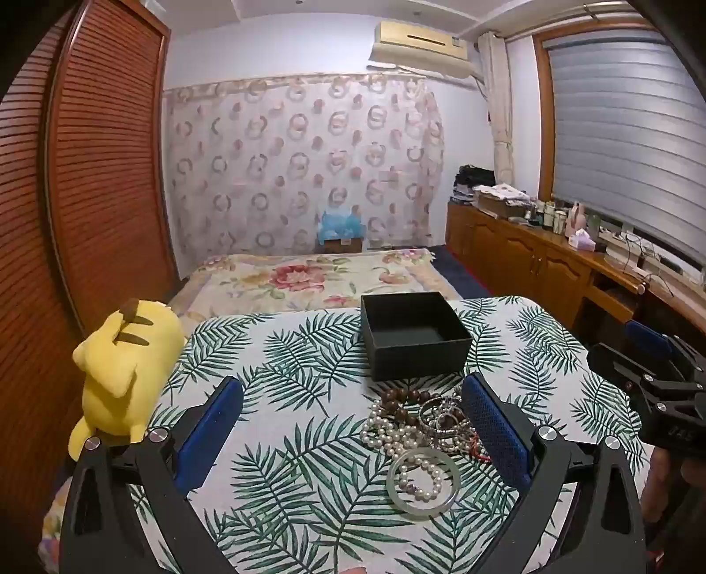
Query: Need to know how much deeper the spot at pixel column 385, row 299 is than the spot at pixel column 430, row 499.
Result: 0.223 metres more distance.
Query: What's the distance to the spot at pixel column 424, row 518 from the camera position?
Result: About 0.175 metres.
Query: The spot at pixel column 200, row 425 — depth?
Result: 0.071 metres or so.
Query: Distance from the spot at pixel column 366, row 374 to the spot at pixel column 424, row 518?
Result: 0.199 metres or so.
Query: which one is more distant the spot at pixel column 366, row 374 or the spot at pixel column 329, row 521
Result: Probably the spot at pixel column 366, row 374.
